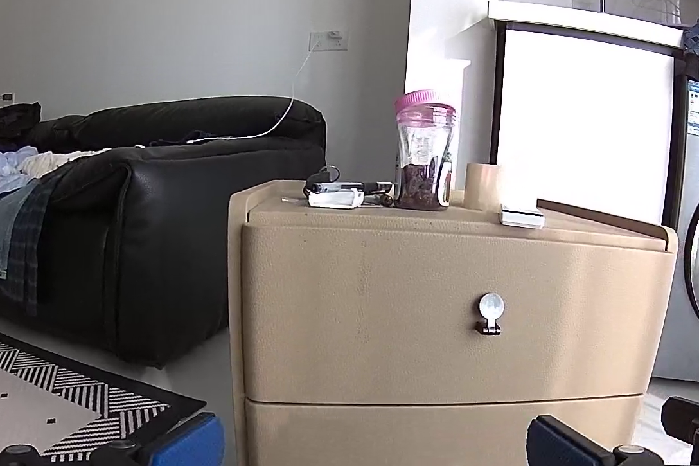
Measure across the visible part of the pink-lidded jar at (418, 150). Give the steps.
Physical span ≈ 5.0 cm
Edge pixels: (399, 150), (449, 150)
Span in the image = 449 - 399 = 50 px
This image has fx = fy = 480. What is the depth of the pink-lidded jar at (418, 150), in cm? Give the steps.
Distance = focal length * physical span / span in the image = 480 * 5.0 / 50 = 48.0 cm
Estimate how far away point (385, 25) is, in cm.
165.9
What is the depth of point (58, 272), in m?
0.96
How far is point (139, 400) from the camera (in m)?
0.89
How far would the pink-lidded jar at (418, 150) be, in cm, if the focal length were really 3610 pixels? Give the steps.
Distance = focal length * physical span / span in the image = 3610 * 5.0 / 50 = 361.0 cm
